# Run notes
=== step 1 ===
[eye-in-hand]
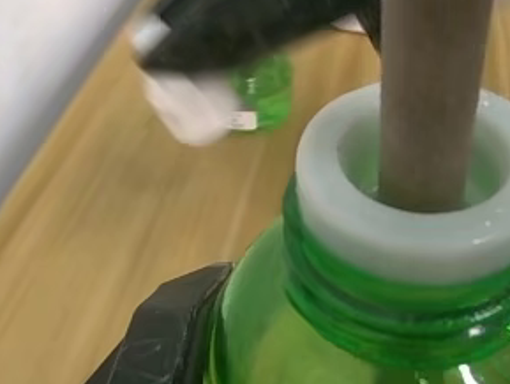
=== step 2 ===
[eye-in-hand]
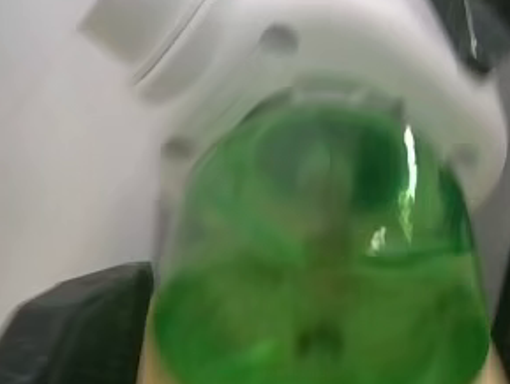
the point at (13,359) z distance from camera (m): 0.071
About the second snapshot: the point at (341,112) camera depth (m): 0.106
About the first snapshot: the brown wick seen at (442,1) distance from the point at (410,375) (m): 0.032
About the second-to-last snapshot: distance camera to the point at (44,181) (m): 0.326
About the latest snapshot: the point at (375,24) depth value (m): 0.110
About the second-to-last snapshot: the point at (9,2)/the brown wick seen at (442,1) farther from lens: point at (9,2)
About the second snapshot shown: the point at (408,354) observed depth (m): 0.100
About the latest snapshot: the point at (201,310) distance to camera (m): 0.103
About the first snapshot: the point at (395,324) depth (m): 0.059
